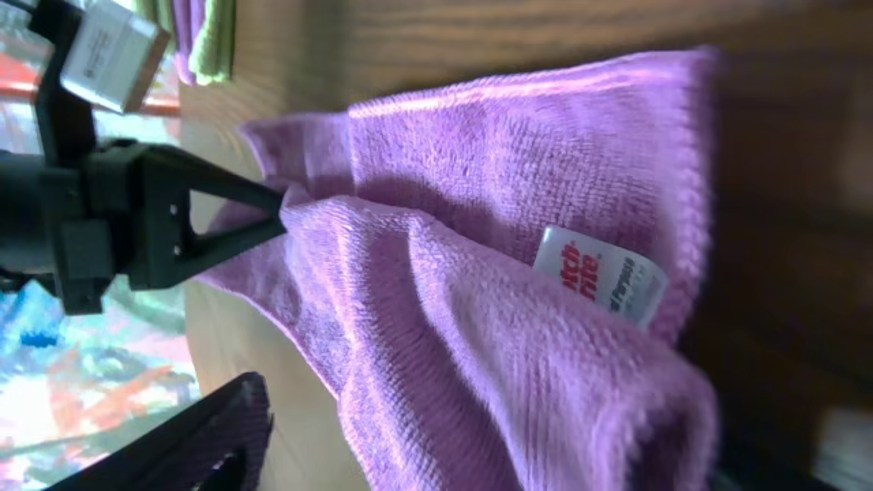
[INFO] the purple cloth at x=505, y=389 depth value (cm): 9.8
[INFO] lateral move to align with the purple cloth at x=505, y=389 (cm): right 1.6
